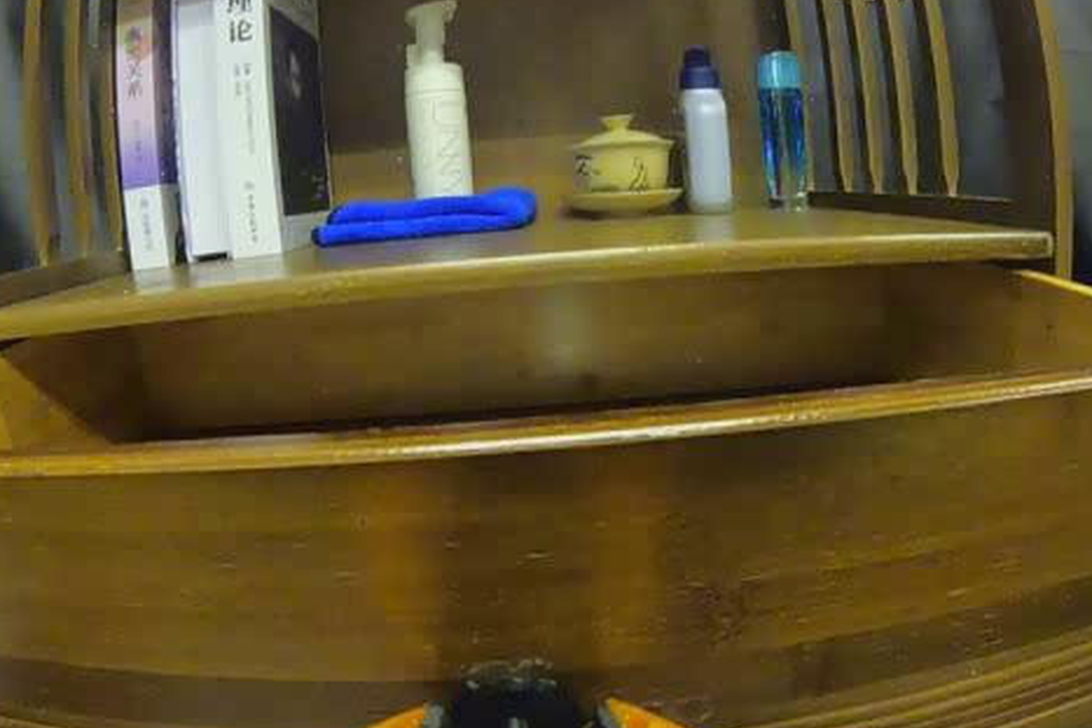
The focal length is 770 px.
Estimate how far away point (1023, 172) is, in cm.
30.4
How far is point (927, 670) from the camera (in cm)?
15.5
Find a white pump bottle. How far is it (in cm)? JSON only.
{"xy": [436, 106], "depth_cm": 50.0}
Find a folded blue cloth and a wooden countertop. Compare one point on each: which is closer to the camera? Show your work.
Folded blue cloth: pixel (429, 216), depth ≈ 48.3 cm
Wooden countertop: pixel (779, 246), depth ≈ 29.5 cm
Depths: 29.5 < 48.3
Closer: wooden countertop
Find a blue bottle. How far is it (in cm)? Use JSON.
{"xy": [784, 129], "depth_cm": 52.8}
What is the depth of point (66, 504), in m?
0.14
